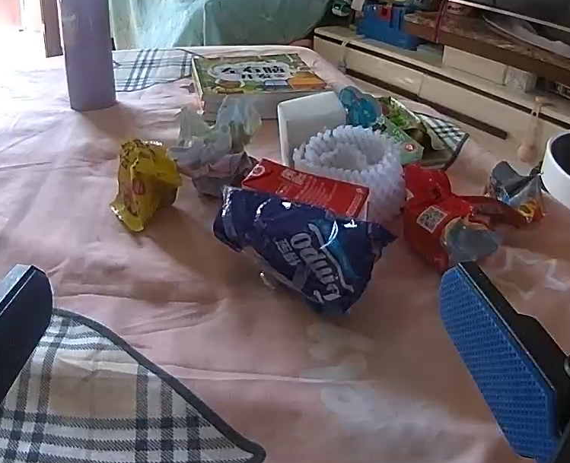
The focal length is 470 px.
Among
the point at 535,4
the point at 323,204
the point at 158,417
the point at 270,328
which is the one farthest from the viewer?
the point at 535,4

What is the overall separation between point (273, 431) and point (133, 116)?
1.357ft

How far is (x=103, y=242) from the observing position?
0.32 m

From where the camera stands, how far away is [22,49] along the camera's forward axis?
245.9 cm

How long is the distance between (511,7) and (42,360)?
1555mm

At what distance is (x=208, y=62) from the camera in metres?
0.61

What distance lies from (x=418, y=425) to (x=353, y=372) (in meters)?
0.05

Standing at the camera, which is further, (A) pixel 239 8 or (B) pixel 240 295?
(A) pixel 239 8

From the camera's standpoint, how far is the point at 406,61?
1.45 metres

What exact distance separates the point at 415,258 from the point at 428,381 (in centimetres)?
11.0

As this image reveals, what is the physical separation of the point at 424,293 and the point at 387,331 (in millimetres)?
45

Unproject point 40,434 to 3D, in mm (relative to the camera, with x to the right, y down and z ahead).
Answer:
(-114, 106, 194)

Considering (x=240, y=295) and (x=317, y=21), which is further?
(x=317, y=21)

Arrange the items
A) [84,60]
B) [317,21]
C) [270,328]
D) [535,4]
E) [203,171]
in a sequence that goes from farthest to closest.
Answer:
[317,21] > [535,4] > [84,60] > [203,171] > [270,328]

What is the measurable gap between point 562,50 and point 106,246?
129.0cm

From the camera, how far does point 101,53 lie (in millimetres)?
505

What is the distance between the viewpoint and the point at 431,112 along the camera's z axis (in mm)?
562

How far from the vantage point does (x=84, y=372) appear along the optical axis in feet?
0.74

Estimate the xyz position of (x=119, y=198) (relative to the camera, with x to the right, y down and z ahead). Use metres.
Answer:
(-0.133, -0.024, 0.362)

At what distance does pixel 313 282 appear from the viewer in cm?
26.9

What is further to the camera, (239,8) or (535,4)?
(239,8)

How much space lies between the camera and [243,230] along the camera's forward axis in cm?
28.4

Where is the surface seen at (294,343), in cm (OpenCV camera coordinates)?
(0.6, 6.4, 26.3)
